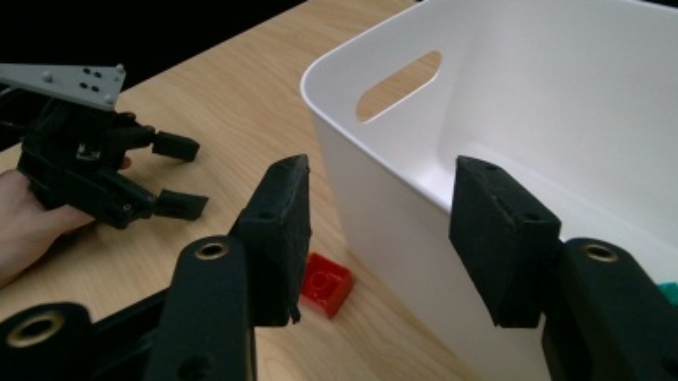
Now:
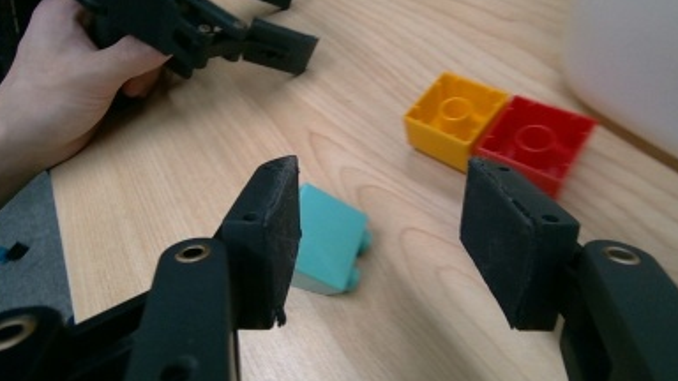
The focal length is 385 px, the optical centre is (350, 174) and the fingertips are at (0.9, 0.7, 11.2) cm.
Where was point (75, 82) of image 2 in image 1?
[25, 236]
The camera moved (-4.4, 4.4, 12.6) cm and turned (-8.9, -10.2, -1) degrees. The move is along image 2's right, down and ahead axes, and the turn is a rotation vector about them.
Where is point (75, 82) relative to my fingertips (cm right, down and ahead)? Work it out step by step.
In image 1: (25, 236)
Lens distortion: small
Corrected for the turn = (25, 236) rotated by (8.9, 10.2, 1) degrees = (130, 167)
Parallax in y = 167 − 82 = 85 px
Pixels from centre = 167 − 174 = -7 px
Depth = (focal length × move down − pixels from centre × move ahead) ÷ parallax = (385 × 4.4 − (-7) × 12.6) ÷ 85 = (1694 − (-88.2)) ÷ 85 = 1782.2 ÷ 85 = 21.0 cm
Right of the camera ≈ -15.2 cm
Down from the camera ≈ -5.1 cm
Offset = (right, down, depth) − fingertips = (-15.2, -5.1, 21.0) − (0.9, 0.7, 11.2) = (-16.1, -5.8, 9.8) cm
Between the fingers? no
